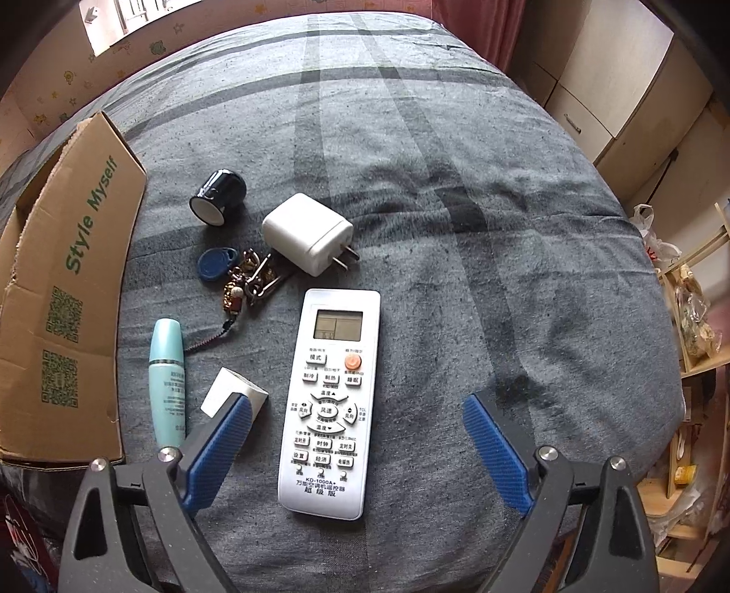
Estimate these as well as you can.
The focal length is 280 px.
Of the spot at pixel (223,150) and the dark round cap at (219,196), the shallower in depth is the dark round cap at (219,196).
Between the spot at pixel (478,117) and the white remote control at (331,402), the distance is 34.5 centimeters.
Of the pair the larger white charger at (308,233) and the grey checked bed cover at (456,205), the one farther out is the grey checked bed cover.
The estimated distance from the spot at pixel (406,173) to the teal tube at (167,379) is 23.7 centimeters.
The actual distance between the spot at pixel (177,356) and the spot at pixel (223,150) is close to 21.9 centimeters.
